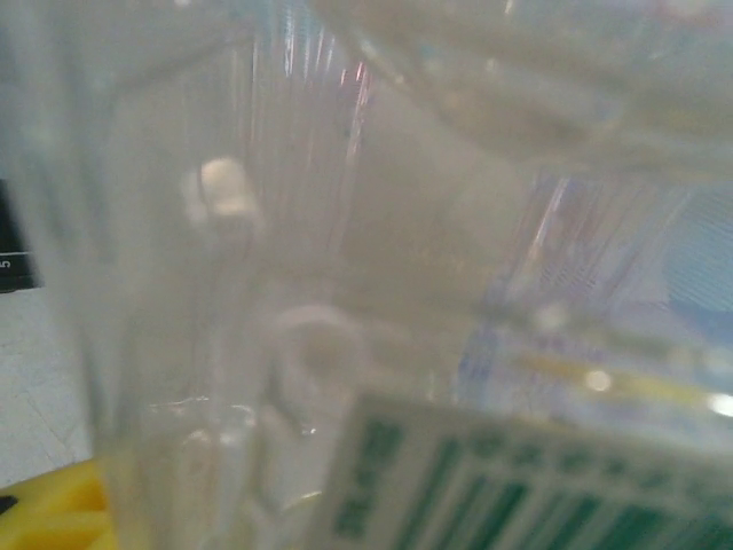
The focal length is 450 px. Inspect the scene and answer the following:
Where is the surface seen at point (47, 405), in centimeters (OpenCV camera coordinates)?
(-19.9, 8.2, 28.3)

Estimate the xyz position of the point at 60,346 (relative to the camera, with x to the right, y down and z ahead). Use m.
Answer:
(-0.197, 0.046, 0.293)

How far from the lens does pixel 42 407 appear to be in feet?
0.919

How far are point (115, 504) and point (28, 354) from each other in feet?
0.869

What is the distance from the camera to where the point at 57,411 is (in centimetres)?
28.8

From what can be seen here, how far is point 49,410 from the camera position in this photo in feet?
0.930

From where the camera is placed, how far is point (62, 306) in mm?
297

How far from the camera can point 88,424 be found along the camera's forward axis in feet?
0.999

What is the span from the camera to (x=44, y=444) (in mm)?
279

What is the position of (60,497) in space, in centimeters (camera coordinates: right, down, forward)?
(-4.2, 3.1, 6.2)

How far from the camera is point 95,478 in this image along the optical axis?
0.225 ft

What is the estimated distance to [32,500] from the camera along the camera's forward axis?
62mm

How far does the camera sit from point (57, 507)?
2.37 inches
